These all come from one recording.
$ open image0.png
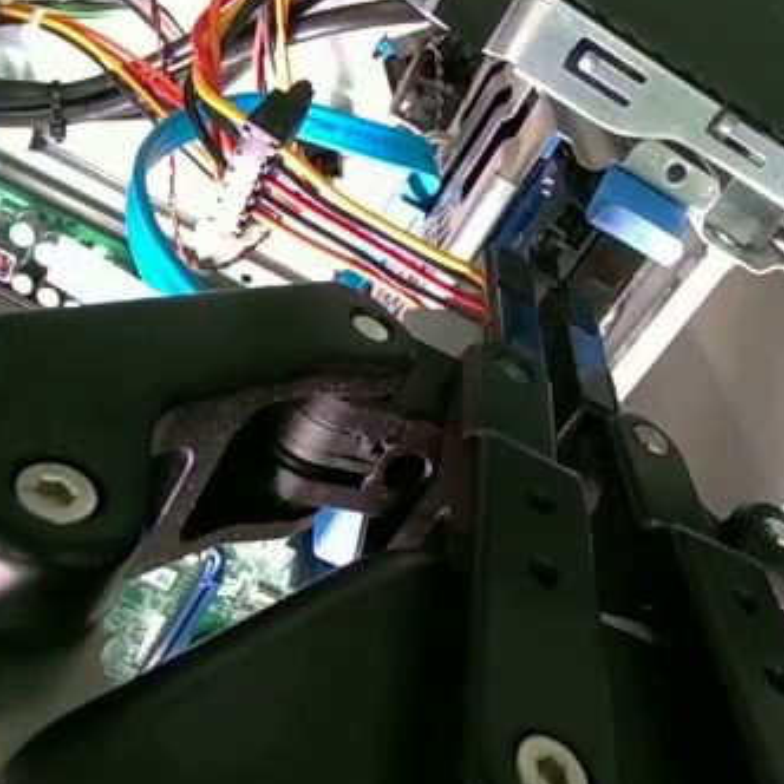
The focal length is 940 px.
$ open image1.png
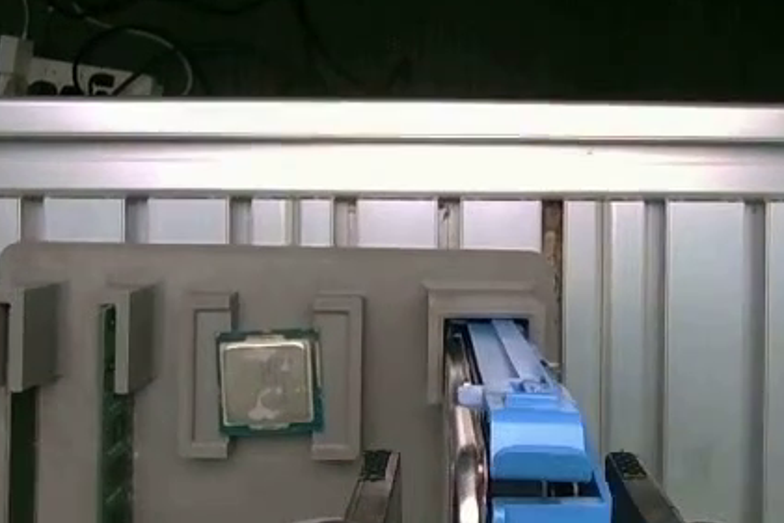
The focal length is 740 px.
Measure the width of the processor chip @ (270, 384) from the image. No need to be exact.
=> 4 cm
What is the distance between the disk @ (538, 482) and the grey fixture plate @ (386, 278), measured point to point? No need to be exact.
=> 15 cm
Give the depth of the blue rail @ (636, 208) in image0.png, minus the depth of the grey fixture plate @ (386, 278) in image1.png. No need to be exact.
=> -12 cm
